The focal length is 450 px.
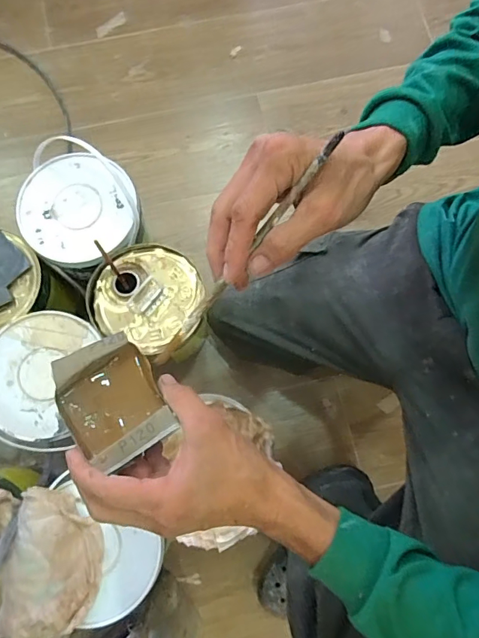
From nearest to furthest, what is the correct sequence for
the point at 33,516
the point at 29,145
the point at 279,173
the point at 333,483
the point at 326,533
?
the point at 279,173 → the point at 326,533 → the point at 33,516 → the point at 333,483 → the point at 29,145

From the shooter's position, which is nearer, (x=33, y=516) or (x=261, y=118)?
(x=33, y=516)

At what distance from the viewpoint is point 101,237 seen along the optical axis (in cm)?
65.6

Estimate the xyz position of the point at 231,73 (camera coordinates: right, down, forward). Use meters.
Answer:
(-0.017, -0.527, 0.972)

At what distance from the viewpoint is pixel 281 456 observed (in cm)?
80.3

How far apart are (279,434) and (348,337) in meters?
0.307

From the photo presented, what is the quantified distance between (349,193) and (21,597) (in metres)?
0.573

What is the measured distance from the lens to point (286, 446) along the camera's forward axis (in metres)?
0.808

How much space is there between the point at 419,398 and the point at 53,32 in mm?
1051

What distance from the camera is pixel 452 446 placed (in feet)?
1.446

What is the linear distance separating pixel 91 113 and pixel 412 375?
2.716 ft

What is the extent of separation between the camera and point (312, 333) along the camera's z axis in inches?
24.52

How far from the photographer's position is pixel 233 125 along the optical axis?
93.5 centimetres

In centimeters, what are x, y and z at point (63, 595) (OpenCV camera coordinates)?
(-21.0, 32.9, 53.8)

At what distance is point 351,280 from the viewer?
1.959ft

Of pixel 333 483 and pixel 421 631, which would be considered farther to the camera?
pixel 333 483

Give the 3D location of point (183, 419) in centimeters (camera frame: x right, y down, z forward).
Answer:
(-4.0, 7.1, 32.1)

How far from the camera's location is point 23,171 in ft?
2.969

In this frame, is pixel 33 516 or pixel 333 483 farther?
pixel 333 483

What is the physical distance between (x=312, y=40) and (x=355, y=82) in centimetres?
14.3

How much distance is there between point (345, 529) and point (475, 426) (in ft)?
0.698

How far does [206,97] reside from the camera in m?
0.956

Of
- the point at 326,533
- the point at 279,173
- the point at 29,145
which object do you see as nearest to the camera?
the point at 279,173
